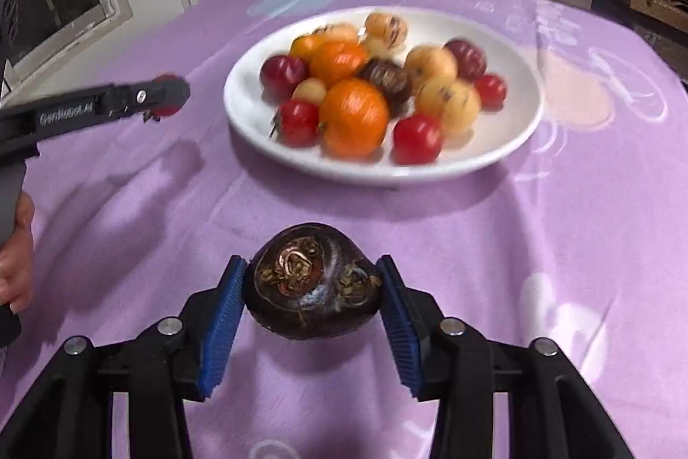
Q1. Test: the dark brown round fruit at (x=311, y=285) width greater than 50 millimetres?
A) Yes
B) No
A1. B)

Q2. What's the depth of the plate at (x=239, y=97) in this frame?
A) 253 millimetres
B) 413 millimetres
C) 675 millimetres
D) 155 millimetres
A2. A)

